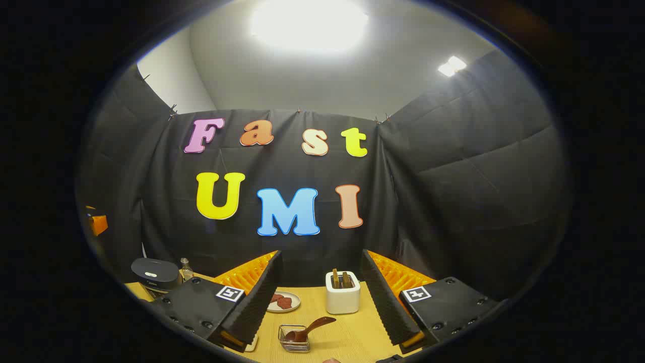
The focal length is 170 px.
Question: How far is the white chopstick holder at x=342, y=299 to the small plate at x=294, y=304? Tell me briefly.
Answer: 25.4 centimeters or so.

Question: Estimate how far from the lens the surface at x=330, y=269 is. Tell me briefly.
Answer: Somewhere near 86.9 centimeters.

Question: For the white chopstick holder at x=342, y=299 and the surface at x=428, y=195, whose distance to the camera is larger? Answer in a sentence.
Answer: The farther one is the surface at x=428, y=195.

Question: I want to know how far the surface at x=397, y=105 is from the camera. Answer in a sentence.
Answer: It's about 237.5 centimeters away.

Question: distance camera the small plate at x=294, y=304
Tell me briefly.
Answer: About 50.4 centimeters from the camera.

